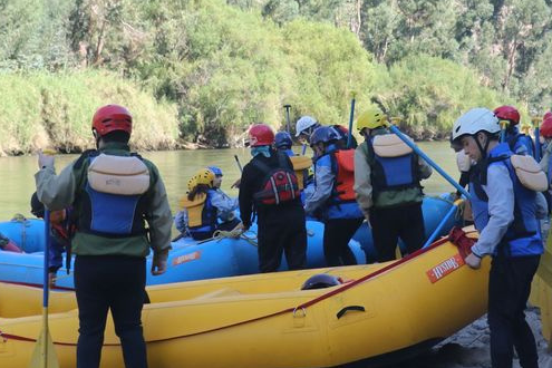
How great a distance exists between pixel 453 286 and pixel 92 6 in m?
50.0

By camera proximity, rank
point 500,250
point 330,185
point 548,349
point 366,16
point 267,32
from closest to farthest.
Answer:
point 500,250
point 548,349
point 330,185
point 267,32
point 366,16

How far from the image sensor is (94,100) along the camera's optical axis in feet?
130

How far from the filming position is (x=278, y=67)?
46.9 m

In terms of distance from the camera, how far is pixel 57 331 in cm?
679

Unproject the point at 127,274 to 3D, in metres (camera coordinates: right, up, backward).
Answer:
(-0.85, -0.52, -6.11)

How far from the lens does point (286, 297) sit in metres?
6.68

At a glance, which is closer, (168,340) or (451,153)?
(168,340)

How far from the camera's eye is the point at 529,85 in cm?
7571

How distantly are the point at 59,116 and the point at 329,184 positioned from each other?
30.6 meters

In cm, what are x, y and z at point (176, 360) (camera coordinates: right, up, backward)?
(-62, -110, -669)

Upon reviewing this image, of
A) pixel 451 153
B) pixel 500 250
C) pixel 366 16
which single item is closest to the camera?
pixel 500 250

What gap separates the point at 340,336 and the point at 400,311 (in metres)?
0.39

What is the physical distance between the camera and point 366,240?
1075 centimetres

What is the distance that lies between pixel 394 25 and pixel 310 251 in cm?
6085

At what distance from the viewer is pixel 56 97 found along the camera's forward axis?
3823cm

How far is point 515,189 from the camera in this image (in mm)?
5656

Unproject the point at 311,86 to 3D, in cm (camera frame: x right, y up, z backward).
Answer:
(166, 453, -4878)

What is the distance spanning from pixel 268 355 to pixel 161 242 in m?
1.01

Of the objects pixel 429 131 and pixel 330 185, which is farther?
pixel 429 131

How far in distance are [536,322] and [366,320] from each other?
232 centimetres

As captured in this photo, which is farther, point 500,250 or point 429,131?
point 429,131

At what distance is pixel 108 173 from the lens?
5.93 m
